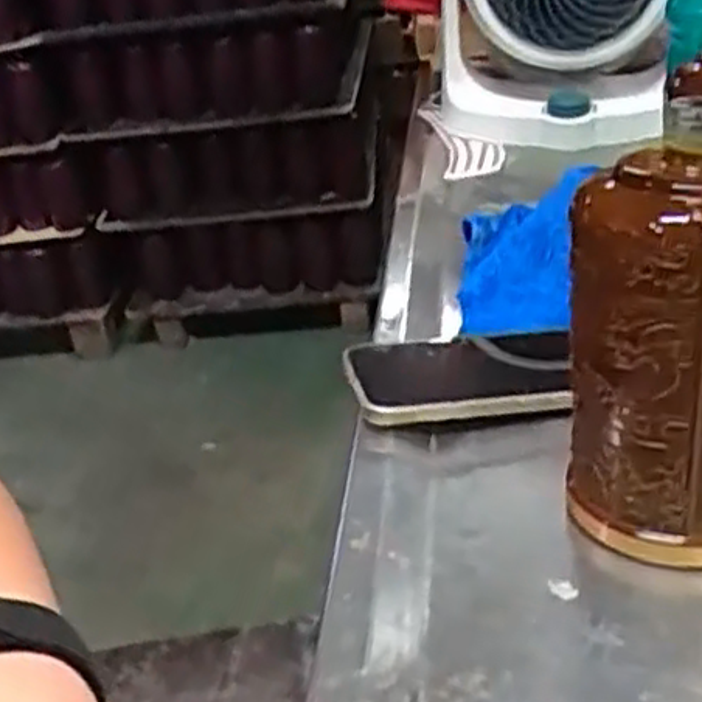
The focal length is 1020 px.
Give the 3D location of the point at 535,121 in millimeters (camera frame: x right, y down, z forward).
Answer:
(175, -219, 969)

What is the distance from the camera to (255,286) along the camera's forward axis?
6.956 feet

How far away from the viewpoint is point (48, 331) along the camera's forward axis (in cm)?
212.9

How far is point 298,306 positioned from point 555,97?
116.4 centimetres

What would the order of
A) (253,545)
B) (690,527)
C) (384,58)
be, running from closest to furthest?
(690,527) → (253,545) → (384,58)

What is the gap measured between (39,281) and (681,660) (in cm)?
191.0

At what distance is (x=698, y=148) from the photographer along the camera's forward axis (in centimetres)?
39.4

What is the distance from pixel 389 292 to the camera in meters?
0.789

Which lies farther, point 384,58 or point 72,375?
point 384,58

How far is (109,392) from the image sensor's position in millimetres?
2061

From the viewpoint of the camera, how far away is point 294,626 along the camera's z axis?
47.34 inches

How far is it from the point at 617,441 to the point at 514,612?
0.080 metres

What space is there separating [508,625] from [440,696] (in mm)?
46

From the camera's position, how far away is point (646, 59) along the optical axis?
3.434 ft

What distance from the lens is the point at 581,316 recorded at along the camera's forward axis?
41.5 cm

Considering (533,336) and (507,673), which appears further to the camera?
(533,336)

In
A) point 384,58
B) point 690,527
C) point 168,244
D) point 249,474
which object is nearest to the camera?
point 690,527

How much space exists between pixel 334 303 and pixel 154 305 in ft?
1.298

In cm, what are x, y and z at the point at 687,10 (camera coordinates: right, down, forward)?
(23.9, -24.3, 72.3)

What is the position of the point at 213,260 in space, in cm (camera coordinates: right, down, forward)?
(-28.8, -19.1, 211.9)

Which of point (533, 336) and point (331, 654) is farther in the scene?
point (533, 336)

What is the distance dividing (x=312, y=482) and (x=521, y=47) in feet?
2.998

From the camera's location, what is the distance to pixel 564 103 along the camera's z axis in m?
0.973
